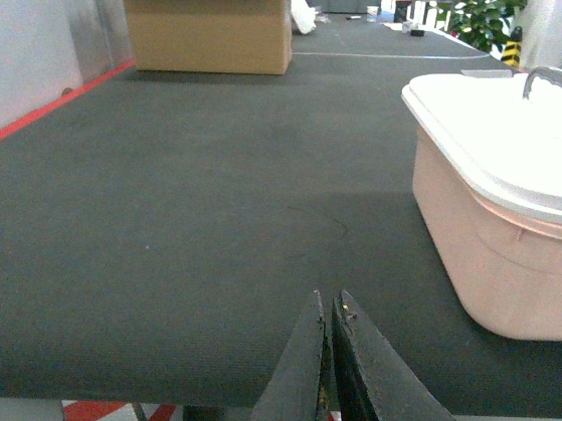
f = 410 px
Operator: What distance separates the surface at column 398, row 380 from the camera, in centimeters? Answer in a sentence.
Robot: The distance from the camera to the surface at column 398, row 380 is 6.8 cm.
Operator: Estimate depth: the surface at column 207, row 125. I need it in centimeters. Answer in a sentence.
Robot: Relative to the camera, the surface at column 207, row 125 sits at a depth of 84.1 cm.
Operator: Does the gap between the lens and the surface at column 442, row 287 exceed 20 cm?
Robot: Yes
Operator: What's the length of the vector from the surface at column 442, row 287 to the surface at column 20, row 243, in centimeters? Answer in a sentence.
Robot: A straight line from the surface at column 442, row 287 to the surface at column 20, row 243 would be 48.4 cm long.
